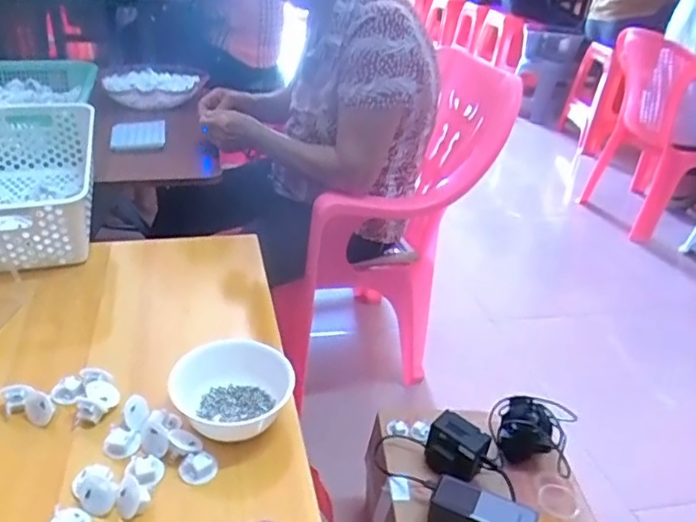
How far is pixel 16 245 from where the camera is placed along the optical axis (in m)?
0.738

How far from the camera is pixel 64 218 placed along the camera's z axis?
2.397ft

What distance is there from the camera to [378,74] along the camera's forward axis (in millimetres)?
937

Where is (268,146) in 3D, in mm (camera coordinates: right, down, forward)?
(-142, -206, 1067)

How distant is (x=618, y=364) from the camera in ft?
5.056

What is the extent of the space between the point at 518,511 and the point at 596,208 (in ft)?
5.644

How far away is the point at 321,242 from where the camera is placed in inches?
41.27

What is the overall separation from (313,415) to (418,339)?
0.292m

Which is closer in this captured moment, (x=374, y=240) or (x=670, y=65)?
(x=374, y=240)

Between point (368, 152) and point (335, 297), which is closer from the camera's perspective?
point (368, 152)

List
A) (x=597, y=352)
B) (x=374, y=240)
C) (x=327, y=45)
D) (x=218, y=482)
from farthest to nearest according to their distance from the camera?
(x=597, y=352) > (x=374, y=240) > (x=327, y=45) > (x=218, y=482)

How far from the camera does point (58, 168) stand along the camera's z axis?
958 millimetres

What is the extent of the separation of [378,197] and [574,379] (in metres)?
0.796

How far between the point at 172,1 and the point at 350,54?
72.4 cm

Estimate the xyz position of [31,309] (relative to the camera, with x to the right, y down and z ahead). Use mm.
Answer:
(-401, 62, 734)

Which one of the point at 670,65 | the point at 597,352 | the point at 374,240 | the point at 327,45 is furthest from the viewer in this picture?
the point at 670,65

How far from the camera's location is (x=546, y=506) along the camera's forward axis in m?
0.832

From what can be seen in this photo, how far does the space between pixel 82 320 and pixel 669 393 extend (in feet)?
4.472

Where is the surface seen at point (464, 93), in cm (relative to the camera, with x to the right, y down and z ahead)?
(24.6, -35.7, 128.9)

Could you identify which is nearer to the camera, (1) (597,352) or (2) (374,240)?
(2) (374,240)

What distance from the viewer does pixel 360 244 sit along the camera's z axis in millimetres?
1121

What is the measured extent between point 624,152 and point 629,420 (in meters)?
1.452

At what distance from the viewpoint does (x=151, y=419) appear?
555mm
